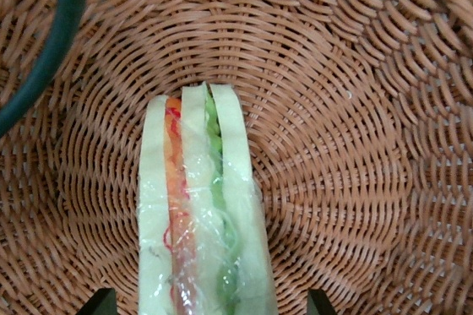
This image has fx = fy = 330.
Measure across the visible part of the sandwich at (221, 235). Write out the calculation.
True span ≈ 5.1 cm
Edge pixels: (138, 235), (266, 235)
Apparent span = 266 − 138 = 128 px
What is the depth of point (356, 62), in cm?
17.5
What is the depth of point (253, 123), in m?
0.19
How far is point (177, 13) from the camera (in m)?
0.17
